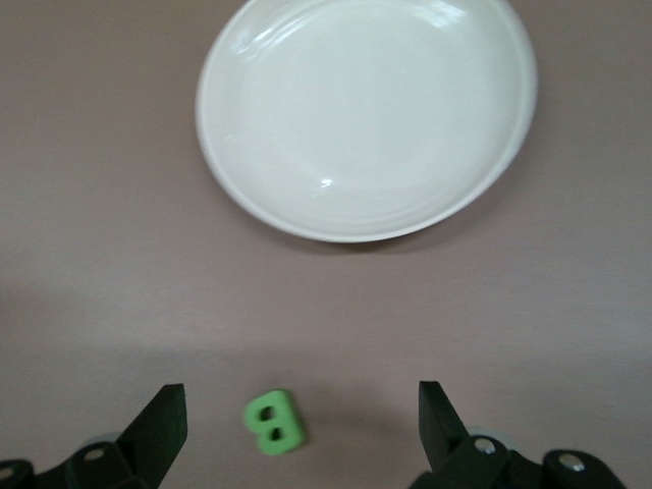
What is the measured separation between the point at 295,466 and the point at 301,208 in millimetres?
146

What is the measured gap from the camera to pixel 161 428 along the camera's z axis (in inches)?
4.96

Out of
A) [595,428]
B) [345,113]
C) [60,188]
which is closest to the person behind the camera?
[595,428]

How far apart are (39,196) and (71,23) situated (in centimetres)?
15.1

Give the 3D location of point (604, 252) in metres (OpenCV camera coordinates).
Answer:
(0.154, 0.003, 0.217)

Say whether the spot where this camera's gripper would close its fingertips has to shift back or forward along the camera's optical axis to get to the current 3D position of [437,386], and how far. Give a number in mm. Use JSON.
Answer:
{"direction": "back", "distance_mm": 24}

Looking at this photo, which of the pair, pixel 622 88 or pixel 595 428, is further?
pixel 622 88

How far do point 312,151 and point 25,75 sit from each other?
0.254 m

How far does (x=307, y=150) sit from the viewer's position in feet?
0.835

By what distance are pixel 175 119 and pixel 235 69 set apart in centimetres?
5.8

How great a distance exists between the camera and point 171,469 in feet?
0.737

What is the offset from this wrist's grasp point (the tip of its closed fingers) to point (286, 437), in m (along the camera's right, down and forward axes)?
(-0.012, 0.043, 0.047)

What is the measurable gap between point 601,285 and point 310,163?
181 mm

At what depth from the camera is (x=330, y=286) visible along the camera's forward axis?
0.773ft

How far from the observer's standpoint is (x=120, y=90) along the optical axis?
0.975 feet

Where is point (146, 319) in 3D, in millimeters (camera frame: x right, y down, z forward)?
(-116, 47, 249)

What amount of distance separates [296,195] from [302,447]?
0.479ft

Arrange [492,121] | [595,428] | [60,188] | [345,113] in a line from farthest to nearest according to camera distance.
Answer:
[60,188] > [345,113] > [492,121] > [595,428]

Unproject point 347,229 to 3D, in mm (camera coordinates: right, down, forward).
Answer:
(11, -9, 223)

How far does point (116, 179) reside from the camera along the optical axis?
27.8 centimetres

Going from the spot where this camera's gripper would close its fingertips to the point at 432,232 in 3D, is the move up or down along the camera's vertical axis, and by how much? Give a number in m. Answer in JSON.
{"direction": "up", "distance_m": 0.068}

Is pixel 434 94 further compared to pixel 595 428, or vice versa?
pixel 434 94

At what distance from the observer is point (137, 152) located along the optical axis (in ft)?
0.921

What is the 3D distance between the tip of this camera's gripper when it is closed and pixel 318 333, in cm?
6.7

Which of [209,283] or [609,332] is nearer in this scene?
[609,332]

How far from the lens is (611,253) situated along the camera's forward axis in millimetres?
217

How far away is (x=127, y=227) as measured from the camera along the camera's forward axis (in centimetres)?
26.7
